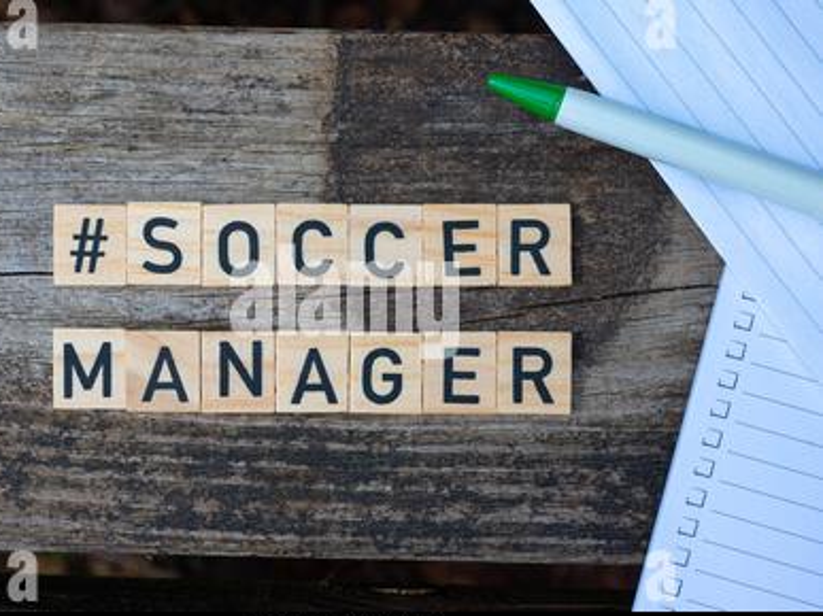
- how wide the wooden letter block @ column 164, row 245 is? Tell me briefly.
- It measures about 1.8cm.
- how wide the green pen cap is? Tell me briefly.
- It measures about 0.8cm.
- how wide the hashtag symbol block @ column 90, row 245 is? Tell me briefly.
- It measures about 1.7cm.
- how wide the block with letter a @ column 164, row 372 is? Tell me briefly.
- It measures about 1.9cm.
